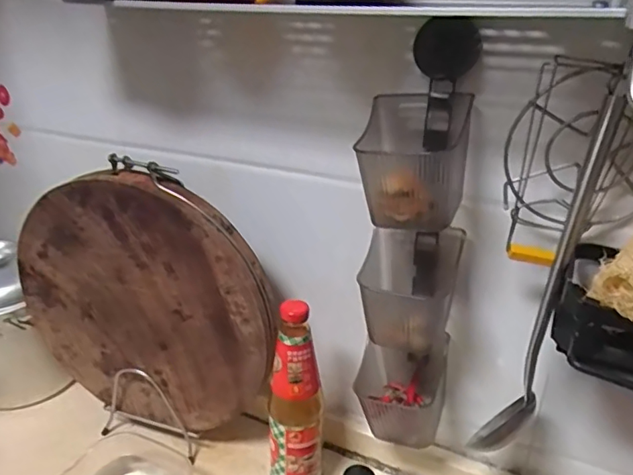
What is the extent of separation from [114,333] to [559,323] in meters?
0.555

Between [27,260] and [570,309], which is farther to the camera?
[27,260]

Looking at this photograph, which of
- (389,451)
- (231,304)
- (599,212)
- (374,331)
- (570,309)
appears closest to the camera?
(570,309)

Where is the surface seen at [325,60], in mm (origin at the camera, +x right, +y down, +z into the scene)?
(10, -205, 612)

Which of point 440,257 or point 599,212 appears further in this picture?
point 440,257

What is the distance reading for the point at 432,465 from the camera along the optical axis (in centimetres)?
70.5

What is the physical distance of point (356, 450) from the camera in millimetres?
756

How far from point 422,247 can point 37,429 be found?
68.8cm

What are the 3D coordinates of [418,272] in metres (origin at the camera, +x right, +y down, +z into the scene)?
(0.121, 0.042, 0.631)

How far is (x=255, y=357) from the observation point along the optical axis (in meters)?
0.660

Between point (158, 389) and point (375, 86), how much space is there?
1.663 ft

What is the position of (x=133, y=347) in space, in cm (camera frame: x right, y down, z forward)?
(-25.2, 15.1, 73.0)

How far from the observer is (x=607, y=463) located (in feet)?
2.036

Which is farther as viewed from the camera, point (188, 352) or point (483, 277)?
point (188, 352)

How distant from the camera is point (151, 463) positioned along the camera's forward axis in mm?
729

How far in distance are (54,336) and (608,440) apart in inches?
29.80

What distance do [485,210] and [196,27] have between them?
0.408 metres

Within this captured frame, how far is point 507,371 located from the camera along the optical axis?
0.692m

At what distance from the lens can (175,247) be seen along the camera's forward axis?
2.067 feet

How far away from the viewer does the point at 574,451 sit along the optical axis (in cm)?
62.9

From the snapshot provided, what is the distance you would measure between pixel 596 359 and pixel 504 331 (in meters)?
0.232

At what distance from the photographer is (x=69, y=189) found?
674 mm

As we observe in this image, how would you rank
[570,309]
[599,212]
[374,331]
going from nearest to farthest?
[570,309] < [599,212] < [374,331]
